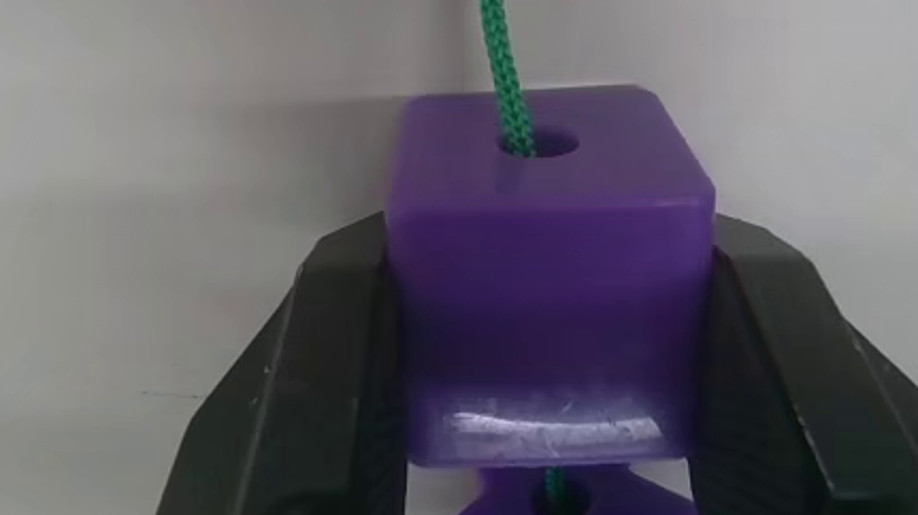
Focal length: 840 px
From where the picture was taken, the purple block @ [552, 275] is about 0.077 m away.
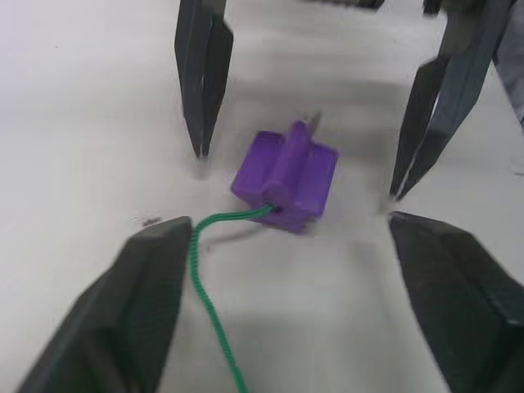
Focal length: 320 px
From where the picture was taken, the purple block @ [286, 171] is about 0.101 m away.
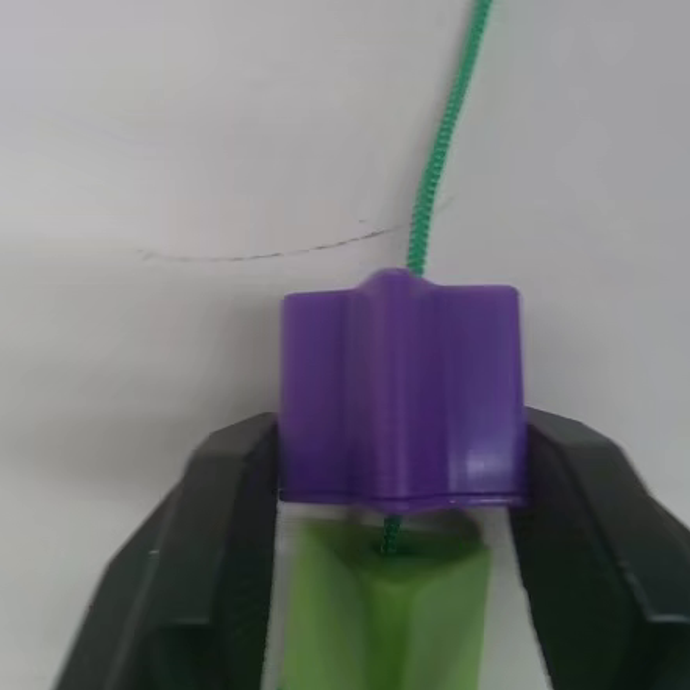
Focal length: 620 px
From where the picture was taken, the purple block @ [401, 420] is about 0.078 m away.
